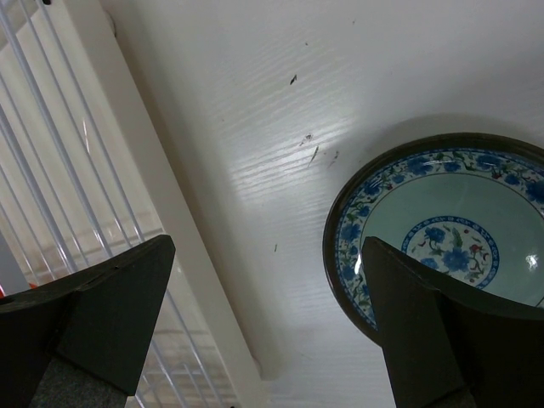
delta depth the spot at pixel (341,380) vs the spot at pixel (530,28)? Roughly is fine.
From the camera, the spot at pixel (341,380) is more distant than the spot at pixel (530,28) by 11 cm.
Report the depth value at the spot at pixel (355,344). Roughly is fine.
Seen from the camera, the spot at pixel (355,344) lies at a depth of 25 cm.
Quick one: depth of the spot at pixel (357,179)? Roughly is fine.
The distance from the camera to the spot at pixel (357,179) is 20 cm.
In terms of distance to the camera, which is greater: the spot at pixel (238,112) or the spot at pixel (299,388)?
Of the spot at pixel (238,112) and the spot at pixel (299,388), the more remote from the camera is the spot at pixel (299,388).
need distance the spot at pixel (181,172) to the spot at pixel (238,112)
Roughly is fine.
The spot at pixel (181,172) and the spot at pixel (238,112) are 7 cm apart.
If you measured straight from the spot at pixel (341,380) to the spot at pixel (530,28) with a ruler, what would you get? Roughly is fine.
distance from the spot at pixel (341,380) to the spot at pixel (530,28) is roughly 26 cm
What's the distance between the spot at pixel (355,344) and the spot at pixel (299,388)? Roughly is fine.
The spot at pixel (355,344) and the spot at pixel (299,388) sit about 8 cm from each other.
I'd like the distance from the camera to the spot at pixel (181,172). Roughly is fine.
The camera sees the spot at pixel (181,172) at a depth of 27 cm.
